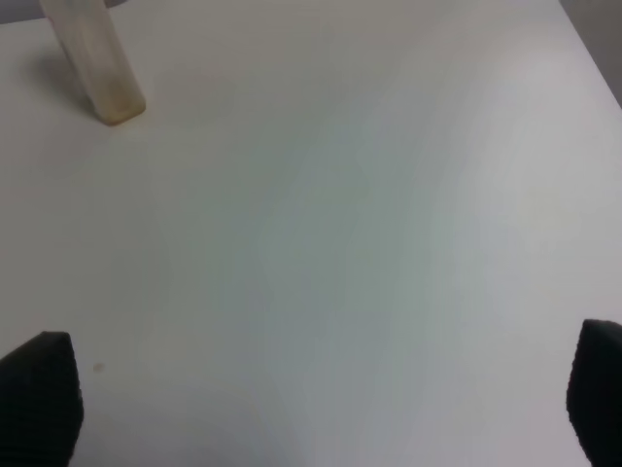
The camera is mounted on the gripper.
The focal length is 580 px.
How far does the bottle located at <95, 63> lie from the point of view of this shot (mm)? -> 464 millimetres
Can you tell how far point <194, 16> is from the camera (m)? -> 0.607 metres
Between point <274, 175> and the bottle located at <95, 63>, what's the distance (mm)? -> 165 millimetres
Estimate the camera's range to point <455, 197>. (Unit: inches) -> 17.1 inches
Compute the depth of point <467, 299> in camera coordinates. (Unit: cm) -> 38.0 centimetres
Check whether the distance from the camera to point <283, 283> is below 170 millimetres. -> no
